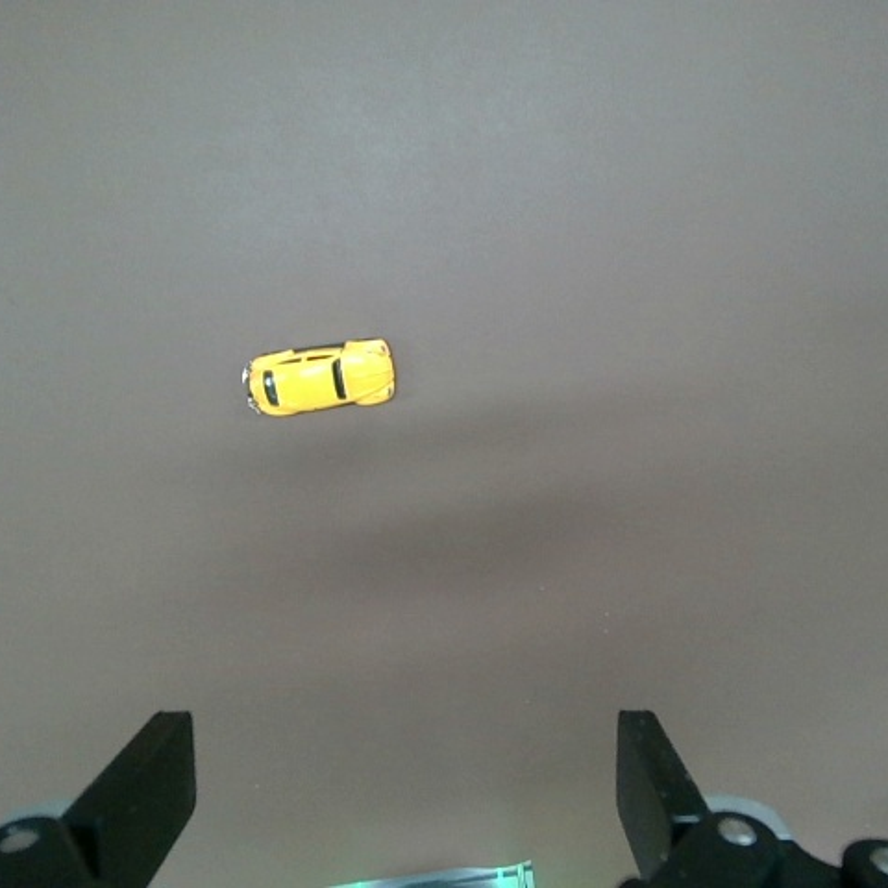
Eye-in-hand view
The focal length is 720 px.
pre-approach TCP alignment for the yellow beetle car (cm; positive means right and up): (-9, +8)
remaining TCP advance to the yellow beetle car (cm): 36
